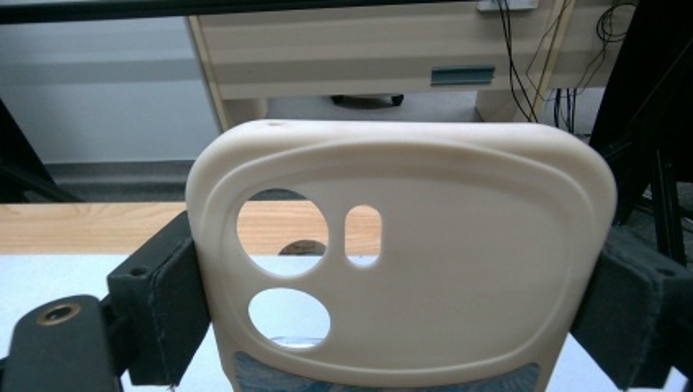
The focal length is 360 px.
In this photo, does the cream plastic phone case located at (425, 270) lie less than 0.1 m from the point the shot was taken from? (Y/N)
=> Y.
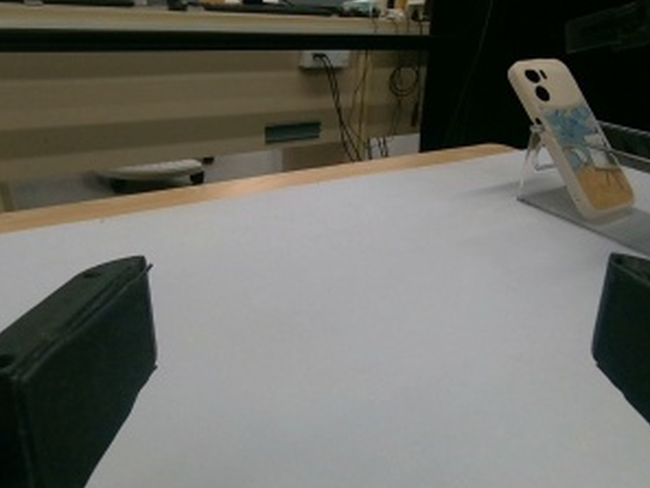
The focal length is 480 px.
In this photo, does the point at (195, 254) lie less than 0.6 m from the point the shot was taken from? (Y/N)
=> Y.
